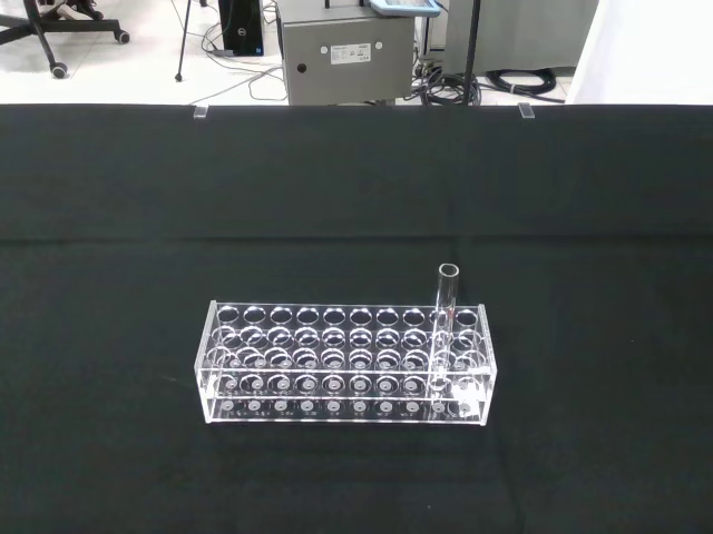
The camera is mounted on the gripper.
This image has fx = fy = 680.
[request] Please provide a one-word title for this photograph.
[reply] Laboratory
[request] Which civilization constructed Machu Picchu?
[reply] Machu Picchu was constructed by the Inca civilization.
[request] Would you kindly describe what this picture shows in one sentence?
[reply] A clear rack with rows of round holes holds a single transparent tube on a black surface, with equipment and cables visible in the background.
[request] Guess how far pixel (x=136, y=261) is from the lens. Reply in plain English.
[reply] That's 765 millimeters.
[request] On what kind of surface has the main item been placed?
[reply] A black cloth-like covering
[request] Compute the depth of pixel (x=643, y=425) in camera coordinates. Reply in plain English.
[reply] Close to 611 millimeters.
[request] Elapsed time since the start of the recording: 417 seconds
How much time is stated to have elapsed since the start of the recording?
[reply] 417 seconds
